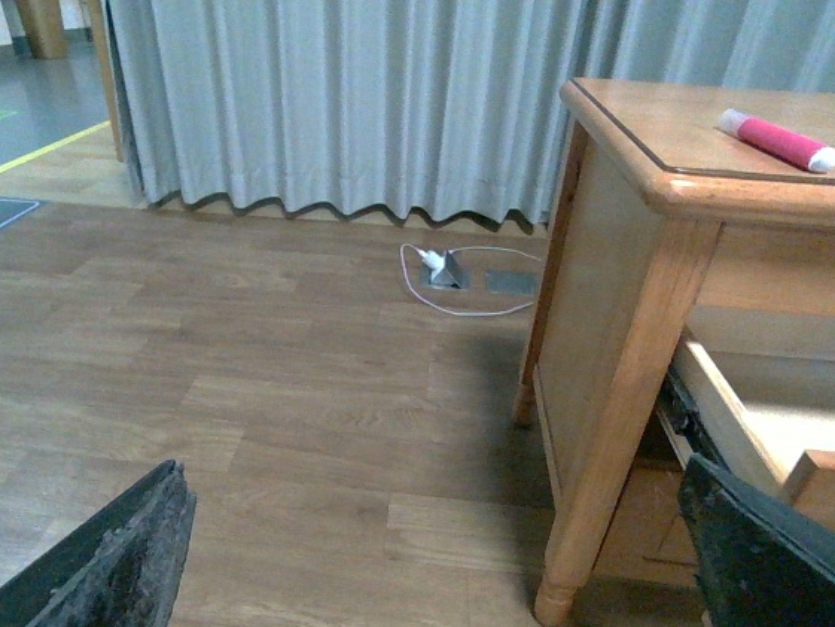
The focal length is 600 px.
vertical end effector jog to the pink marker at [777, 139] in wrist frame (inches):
0.1 up
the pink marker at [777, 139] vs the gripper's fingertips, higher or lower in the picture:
higher
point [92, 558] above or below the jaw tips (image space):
below
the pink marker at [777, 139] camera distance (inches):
15.8
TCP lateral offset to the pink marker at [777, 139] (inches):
10.6 to the right
